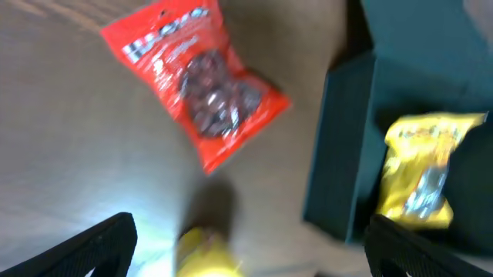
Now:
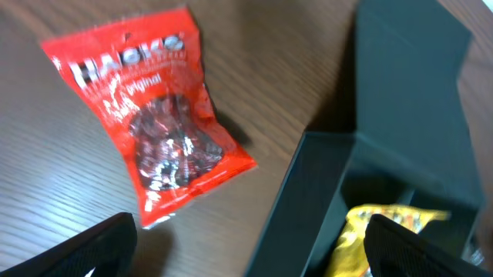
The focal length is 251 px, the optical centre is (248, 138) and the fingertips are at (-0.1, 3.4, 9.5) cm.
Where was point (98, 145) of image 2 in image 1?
[154, 113]
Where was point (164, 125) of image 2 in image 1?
[207, 81]
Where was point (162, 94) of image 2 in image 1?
[201, 52]
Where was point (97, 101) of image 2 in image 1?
[148, 71]
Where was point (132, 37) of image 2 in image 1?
[165, 14]
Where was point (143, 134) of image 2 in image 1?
[190, 92]
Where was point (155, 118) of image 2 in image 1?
[198, 75]
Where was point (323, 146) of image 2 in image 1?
[347, 76]
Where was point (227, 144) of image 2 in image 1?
[261, 89]
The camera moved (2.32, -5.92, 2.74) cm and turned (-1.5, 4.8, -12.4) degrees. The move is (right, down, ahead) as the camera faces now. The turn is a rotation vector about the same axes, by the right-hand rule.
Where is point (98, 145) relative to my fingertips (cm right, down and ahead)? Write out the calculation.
Same point in image 1: (154, 113)
Lens distortion: small
Corrected for the turn = (154, 113) rotated by (1.5, -4.8, 12.4) degrees = (138, 83)
Disparity in y = 83 − 145 = -62 px
Pixels from centre = 83 − 138 = -55 px
Depth = (focal length × move down − pixels from centre × move ahead) / disparity = (251 × (-5.92) − (-55) × 2.74) / (-62) = (-1485.92 − (-150.7)) / (-62) = -1335.22 / (-62) = 21.5 cm
Right of the camera = (x − centre x) × depth / focal length = (98 − 248) × 21.5 / 251 = -12.8 cm
Down from the camera = (y − centre y) × depth / focal length = (145 − 138) × 21.5 / 251 = 0.6 cm
From the fingertips = (right, down, depth) − fingertips = (-12.8, 0.6, 21.5) − (-0.1, 3.4, 9.5) = (-12.7, -2.8, 12.0) cm
Between the fingers? no
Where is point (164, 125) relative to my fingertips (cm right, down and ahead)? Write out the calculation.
Same point in image 1: (207, 81)
Lens distortion: small
Corrected for the turn = (207, 81) rotated by (1.5, -4.8, 12.4) degrees = (199, 63)
Disparity in y = 63 − 125 = -62 px
Pixels from centre = 63 − 138 = -75 px
Depth = (focal length × move down − pixels from centre × move ahead) / disparity = (251 × (-5.92) − (-75) × 2.74) / (-62) = (-1485.92 − (-205.5)) / (-62) = -1280.42 / (-62) = 20.7 cm
Right of the camera = (x − centre x) × depth / focal length = (164 − 248) × 20.7 / 251 = -6.9 cm
Down from the camera = (y − centre y) × depth / focal length = (125 − 138) × 20.7 / 251 = -1.1 cm
From the fingertips = (right, down, depth) − fingertips = (-6.9, -1.1, 20.7) − (-0.1, 3.4, 9.5) = (-6.8, -4.5, 11.2) cm
Between the fingers? no
